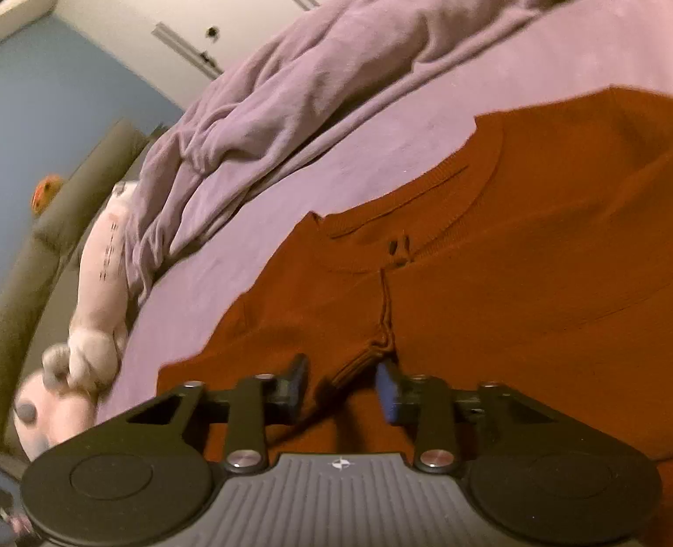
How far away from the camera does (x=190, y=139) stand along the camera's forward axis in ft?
1.98

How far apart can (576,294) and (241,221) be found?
454 mm

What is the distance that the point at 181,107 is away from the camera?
6.545 ft

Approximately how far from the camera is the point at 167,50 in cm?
160.2

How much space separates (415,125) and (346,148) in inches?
3.94

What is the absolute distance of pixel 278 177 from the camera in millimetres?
469

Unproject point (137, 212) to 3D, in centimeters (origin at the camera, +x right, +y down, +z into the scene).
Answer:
(-45.8, -14.5, 64.7)

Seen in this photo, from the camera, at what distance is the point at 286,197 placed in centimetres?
41.3

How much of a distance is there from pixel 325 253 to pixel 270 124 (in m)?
0.27

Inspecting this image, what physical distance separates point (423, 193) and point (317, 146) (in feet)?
0.80

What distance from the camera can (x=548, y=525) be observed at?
0.03 metres

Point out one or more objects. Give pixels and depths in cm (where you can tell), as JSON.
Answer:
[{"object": "pale plush toy", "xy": [100, 269], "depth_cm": 66.3}, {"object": "olive headboard", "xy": [38, 252]}, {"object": "shirt", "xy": [511, 274], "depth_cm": 14.2}]

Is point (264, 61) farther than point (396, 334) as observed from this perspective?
Yes

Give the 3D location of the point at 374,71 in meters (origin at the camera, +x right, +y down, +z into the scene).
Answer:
(0.046, -0.251, 0.350)

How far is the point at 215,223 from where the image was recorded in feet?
1.83

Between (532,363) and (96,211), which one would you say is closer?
(532,363)

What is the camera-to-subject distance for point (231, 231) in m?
0.50

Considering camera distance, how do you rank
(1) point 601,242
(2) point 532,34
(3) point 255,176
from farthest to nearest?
(3) point 255,176 > (2) point 532,34 > (1) point 601,242
